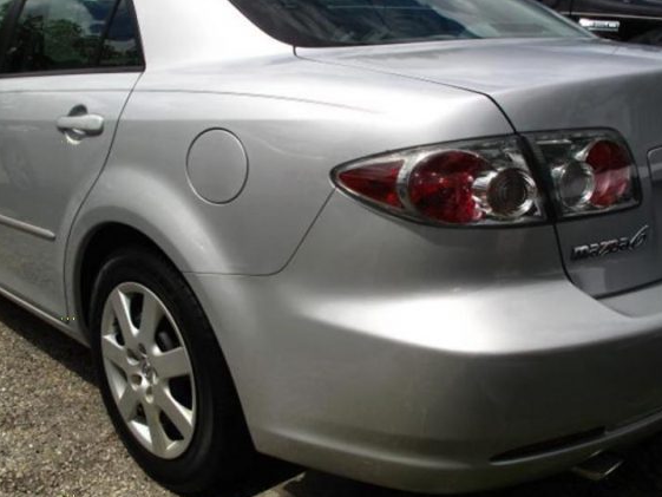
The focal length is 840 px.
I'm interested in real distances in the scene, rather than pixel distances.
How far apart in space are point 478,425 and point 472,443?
5 cm

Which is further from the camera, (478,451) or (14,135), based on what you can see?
(14,135)

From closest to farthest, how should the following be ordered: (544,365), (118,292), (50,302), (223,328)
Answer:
(544,365)
(223,328)
(118,292)
(50,302)

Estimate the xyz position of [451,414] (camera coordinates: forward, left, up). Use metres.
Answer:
(1.75, -0.25, -0.34)

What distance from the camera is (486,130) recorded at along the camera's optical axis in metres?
1.77

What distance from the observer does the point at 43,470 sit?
2604 mm

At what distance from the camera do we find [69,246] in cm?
266

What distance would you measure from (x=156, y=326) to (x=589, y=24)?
3866mm

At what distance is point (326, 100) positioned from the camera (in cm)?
192

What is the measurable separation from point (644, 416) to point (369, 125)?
0.92 metres

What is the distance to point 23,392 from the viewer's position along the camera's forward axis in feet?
10.3

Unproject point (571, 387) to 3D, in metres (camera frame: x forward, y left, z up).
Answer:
(1.77, -0.50, -0.29)

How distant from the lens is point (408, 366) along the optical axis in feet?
5.72

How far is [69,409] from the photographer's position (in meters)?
3.02

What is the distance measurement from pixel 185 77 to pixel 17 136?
0.90 meters

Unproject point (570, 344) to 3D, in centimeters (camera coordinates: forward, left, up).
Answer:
(174, -49, -19)

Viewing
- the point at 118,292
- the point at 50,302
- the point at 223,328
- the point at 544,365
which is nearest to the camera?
the point at 544,365

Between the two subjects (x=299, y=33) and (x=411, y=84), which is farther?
(x=299, y=33)

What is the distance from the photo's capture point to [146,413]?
246 cm

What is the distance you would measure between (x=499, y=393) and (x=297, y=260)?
52 cm

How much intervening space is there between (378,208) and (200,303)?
61 centimetres

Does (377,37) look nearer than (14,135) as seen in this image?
Yes

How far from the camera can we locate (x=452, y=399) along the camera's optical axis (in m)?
1.73
